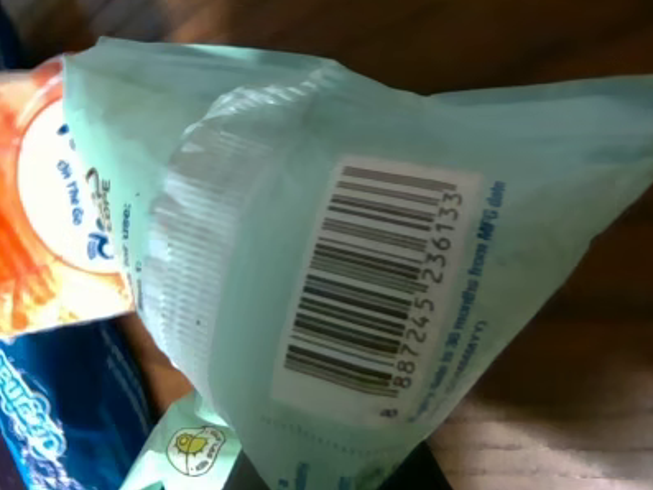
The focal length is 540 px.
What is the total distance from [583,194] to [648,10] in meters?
0.026

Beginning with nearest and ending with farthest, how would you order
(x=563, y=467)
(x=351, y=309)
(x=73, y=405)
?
(x=351, y=309) < (x=563, y=467) < (x=73, y=405)

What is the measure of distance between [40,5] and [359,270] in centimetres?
12.8

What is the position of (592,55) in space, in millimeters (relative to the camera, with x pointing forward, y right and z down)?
(73, 37, -26)

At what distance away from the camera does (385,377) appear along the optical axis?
0.064m

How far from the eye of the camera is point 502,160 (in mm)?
66

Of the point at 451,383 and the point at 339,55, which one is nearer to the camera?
the point at 451,383

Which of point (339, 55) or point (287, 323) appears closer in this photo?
point (287, 323)

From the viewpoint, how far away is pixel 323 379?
0.065m

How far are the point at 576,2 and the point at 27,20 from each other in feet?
0.457

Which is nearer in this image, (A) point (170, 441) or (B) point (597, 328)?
(B) point (597, 328)

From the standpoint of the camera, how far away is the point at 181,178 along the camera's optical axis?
7.3 centimetres

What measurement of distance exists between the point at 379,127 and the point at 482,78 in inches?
0.90

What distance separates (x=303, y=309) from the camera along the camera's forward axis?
6.5cm

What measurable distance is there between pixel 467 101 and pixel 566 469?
6.5 cm

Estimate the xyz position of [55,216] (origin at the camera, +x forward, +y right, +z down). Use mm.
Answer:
(104, -53, -6)

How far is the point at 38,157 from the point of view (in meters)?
0.102

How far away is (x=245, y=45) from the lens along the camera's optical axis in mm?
105

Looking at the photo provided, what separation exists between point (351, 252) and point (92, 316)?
0.073 meters

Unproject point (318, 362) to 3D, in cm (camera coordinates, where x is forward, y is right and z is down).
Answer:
(6.5, -0.1, 1.4)

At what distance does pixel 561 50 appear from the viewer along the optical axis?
0.075m

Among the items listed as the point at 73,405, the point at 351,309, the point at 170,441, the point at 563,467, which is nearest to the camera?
the point at 351,309

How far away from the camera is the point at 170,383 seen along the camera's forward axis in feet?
0.500
